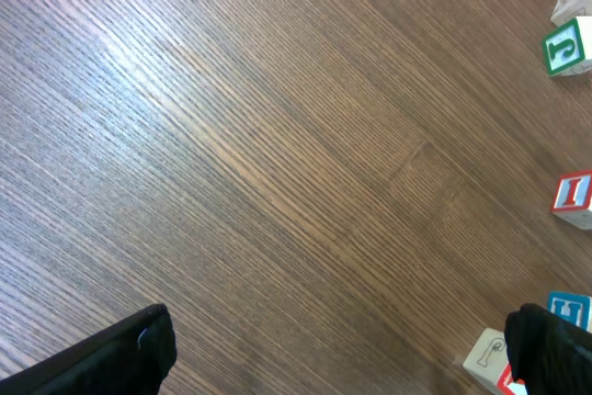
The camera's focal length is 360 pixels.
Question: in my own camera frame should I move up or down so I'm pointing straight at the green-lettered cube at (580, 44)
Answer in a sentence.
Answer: In the camera picture, the vertical way to aim at the green-lettered cube at (580, 44) is up.

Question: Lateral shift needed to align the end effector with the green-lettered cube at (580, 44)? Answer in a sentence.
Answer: With respect to the gripper tips, the lateral displacement of the green-lettered cube at (580, 44) is 15.6 cm right.

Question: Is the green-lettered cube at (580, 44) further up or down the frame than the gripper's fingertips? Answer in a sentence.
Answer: The green-lettered cube at (580, 44) is further up in the frame.

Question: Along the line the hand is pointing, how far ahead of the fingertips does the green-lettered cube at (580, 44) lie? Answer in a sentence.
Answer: The along-axis distance from the fingertips to the green-lettered cube at (580, 44) works out to 18.5 cm.

